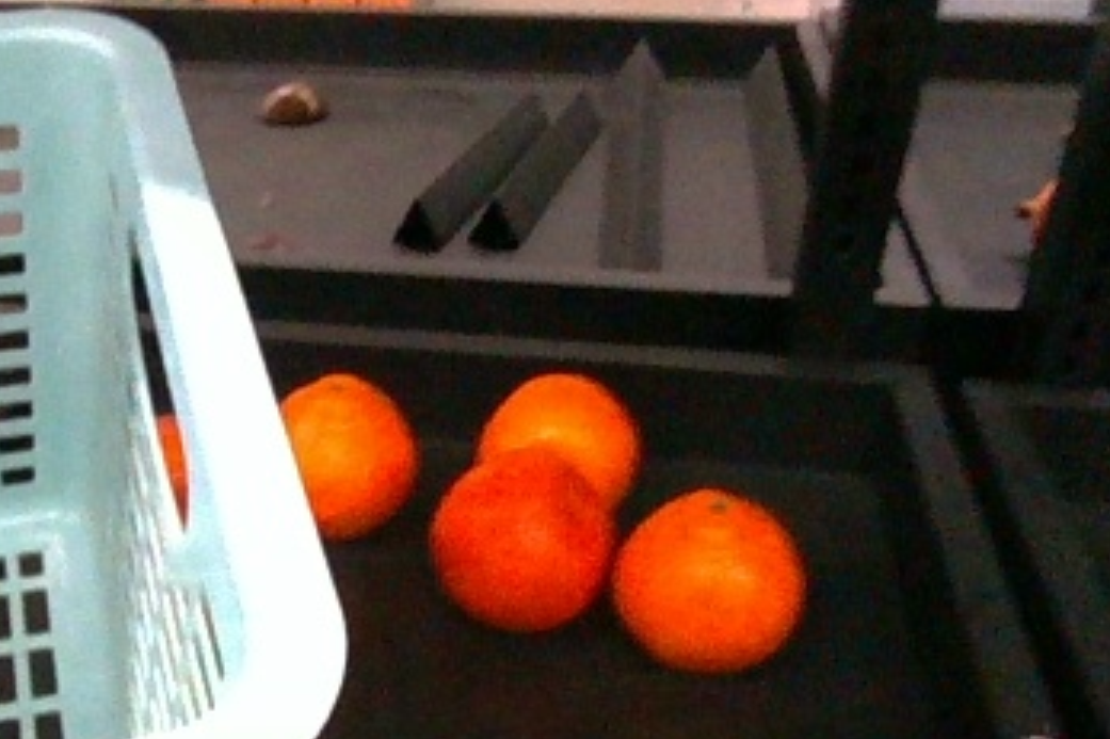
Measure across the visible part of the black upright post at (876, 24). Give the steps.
Actual size: about 5.0 cm
Opposite edges: (845, 18), (933, 37)
Apparent size = sqrt((933 - 845)^2 + (37 - 18)^2) = 90 px
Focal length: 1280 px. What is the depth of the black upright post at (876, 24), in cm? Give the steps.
Depth = focal length * actual size / apparent size = 1280 * 5.0 / 90 = 71.1 cm
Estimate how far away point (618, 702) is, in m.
0.619
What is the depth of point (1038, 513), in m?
0.722
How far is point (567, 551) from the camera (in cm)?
63.6
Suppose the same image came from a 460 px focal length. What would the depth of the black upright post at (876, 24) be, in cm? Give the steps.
Depth = focal length * actual size / apparent size = 460 * 5.0 / 90 = 25.6 cm
